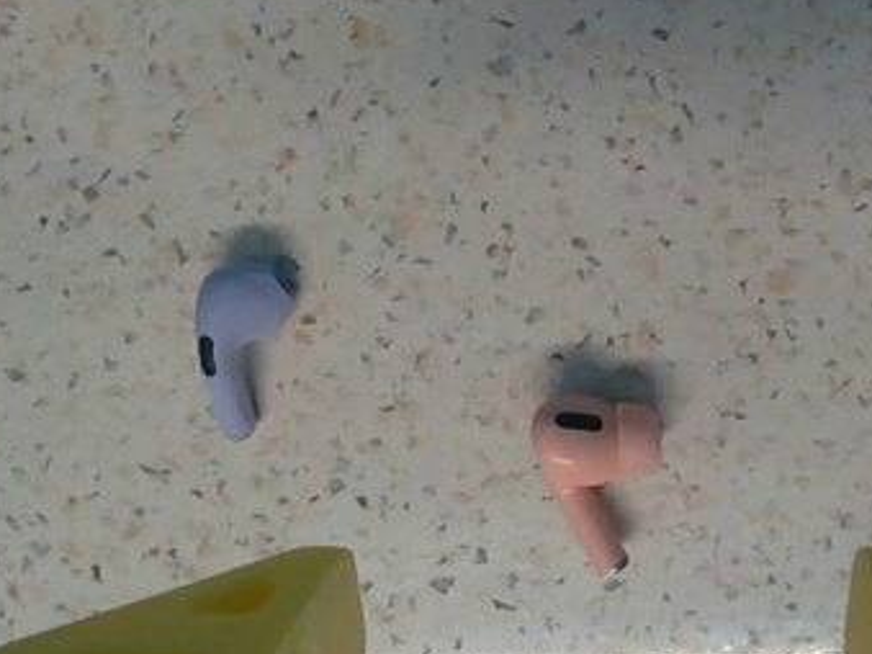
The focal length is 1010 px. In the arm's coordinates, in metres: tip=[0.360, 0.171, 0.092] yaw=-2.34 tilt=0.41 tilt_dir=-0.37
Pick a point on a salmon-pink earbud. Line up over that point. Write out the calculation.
Salmon-pink earbud: at (592, 444)
Spot straight below the gripper: (679, 387)
Error right in the image ≈ -0.014 m
Error up in the image ≈ -0.006 m
Image right, in the arm's axes = (cos(yaw), sin(yaw)) = (cos(-2.34), sin(-2.34)) = (-0.696, -0.718)
Image up, in the arm's axes = (-sin(yaw), cos(yaw)) = (0.718, -0.696)
Move = error right * image right + error up * image up = -0.014 * (-0.696, -0.718) + (-0.006) * (0.718, -0.696) = (0.005, 0.014) m
Target = tip + move = (0.360, 0.171) + (0.005, 0.014) = (0.365, 0.185) m
Length of the move = sqrt(0.005^2 + 0.014^2) = 0.015 m
Lined up before the move (within 0.02 m)? 0.015 < 0.02, so yes
